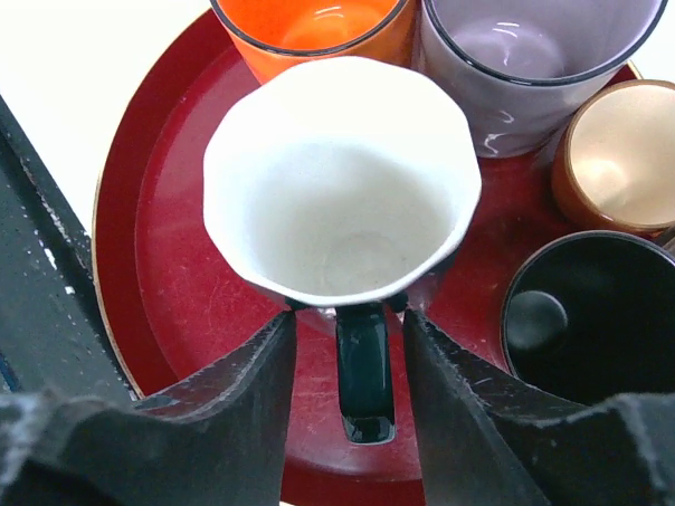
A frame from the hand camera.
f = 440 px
1. To approach the orange mug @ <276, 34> from its side facing toward the gripper, should you come in from the right or left, in the camera's view?
1. right
2. left
1. right
2. If I nudge the orange mug horizontally to decrease its separation from the gripper, does it move right or left?
1. right
2. left
1. right
3. To push the dark red plate @ <180, 309> off the nearer of the photo's left and right edges, which side of it do I poke, left or right?
1. left
2. right
2. right
4. In a depth map where nearer surfaces are rendered brighter, which of the black handle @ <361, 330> or the orange mug would appear darker?
1. the black handle
2. the orange mug
2. the orange mug
5. Sliding a ruler held flat across the picture from its bottom edge upward, which of the black handle or the orange mug does the ruler reach first?
1. the orange mug
2. the black handle
2. the black handle
